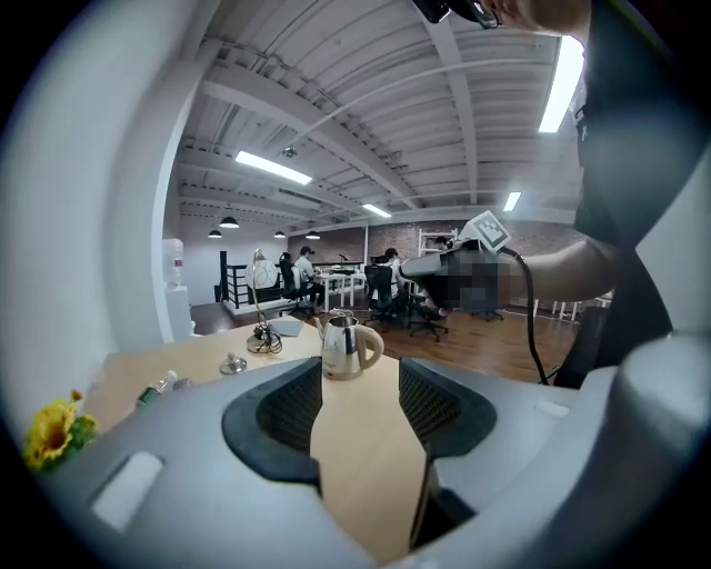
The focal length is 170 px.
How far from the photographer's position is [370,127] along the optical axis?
1.857m

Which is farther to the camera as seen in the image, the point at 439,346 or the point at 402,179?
the point at 402,179

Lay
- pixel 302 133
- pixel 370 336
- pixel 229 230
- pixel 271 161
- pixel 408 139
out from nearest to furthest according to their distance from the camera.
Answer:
pixel 370 336
pixel 302 133
pixel 271 161
pixel 408 139
pixel 229 230

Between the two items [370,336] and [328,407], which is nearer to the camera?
[328,407]

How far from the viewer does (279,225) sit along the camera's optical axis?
568.6 cm

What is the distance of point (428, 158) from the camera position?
97.19 inches

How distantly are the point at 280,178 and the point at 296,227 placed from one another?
2.712 m

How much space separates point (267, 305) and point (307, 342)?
331.9 cm

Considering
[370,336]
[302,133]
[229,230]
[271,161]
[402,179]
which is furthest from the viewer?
[229,230]

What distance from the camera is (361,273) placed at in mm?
3984

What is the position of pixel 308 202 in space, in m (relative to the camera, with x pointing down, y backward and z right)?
(-2.118, -4.234, -1.338)

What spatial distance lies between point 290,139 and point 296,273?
2.274 metres

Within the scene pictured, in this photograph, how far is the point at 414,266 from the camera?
0.818 ft

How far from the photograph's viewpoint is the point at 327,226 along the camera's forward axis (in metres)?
5.599

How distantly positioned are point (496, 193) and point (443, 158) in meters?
2.063

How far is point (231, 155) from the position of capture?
2108 mm

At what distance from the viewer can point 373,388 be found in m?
0.445

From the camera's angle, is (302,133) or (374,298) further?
(374,298)

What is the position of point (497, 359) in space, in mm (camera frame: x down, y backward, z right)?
(1015, -1661, 1787)

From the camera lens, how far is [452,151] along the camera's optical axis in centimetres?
213.8

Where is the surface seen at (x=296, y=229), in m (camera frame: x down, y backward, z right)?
(-1.908, -5.921, -2.294)

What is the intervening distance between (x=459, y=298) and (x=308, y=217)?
5.932m

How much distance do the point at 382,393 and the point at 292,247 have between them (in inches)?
247.38
